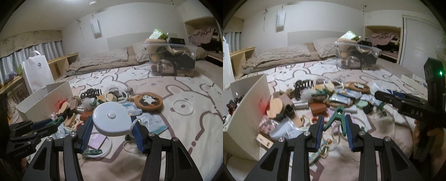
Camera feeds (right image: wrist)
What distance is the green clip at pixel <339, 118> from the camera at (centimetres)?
about 12.0 cm
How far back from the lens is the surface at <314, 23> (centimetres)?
about 91.8 cm
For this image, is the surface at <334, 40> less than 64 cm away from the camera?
no
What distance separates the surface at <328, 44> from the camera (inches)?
about 36.3 in
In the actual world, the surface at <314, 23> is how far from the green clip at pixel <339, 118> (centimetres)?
about 140.7 cm
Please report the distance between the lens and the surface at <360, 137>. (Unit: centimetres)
about 7.0 cm
